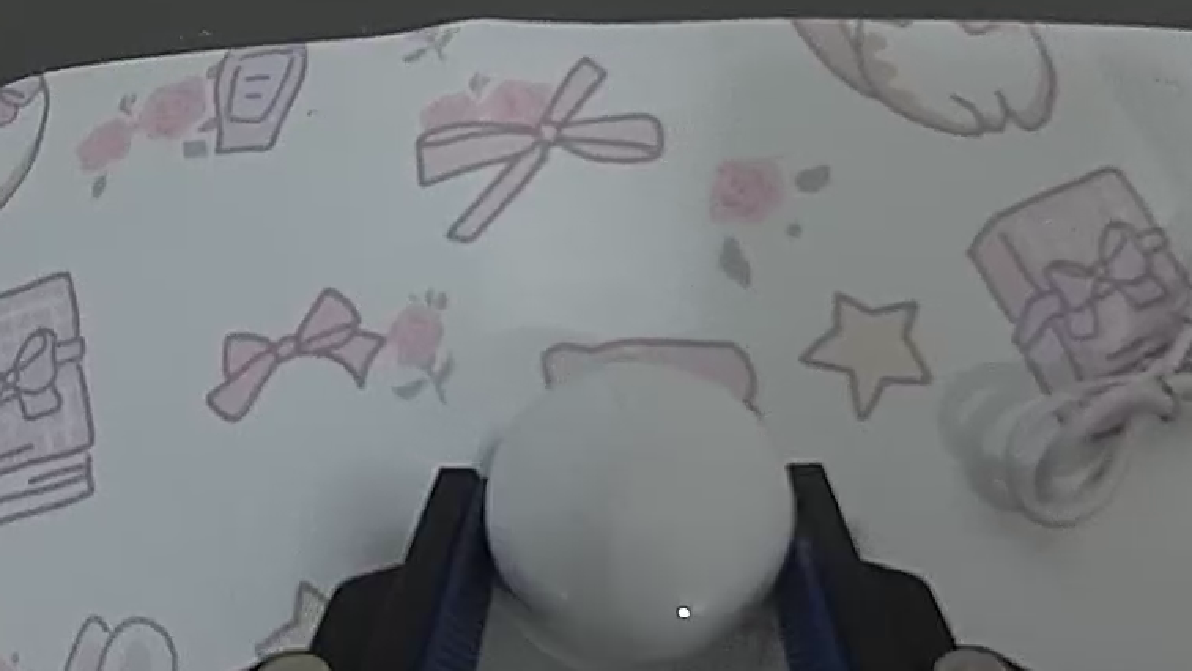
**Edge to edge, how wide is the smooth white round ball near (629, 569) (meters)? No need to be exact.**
The smooth white round ball near (629, 569) has a width of 0.04 m.

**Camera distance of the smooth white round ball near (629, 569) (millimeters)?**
Looking through the camera, the smooth white round ball near (629, 569) is about 105 mm away.

